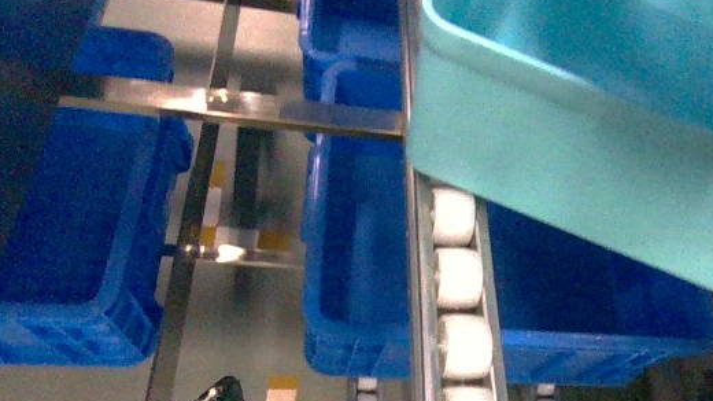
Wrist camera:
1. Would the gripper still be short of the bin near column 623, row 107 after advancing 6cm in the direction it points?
Yes
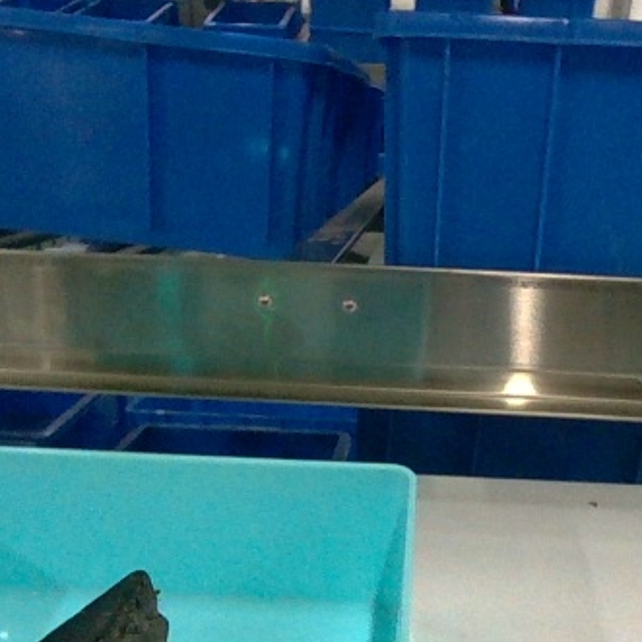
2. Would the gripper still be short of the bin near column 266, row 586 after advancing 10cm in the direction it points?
Yes
